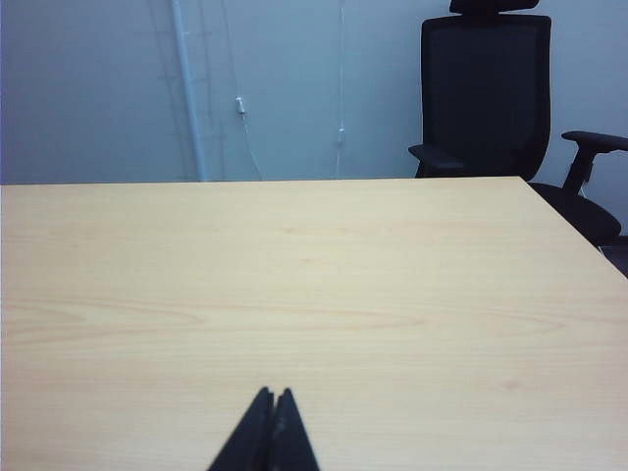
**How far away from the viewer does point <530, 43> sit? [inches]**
55.2 inches

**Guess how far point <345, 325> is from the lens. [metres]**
0.382 metres

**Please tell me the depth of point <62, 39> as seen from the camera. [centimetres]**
177.3 centimetres

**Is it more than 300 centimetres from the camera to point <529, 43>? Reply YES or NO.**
NO

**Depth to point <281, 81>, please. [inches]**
70.9 inches

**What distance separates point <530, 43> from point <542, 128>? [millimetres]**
274 millimetres

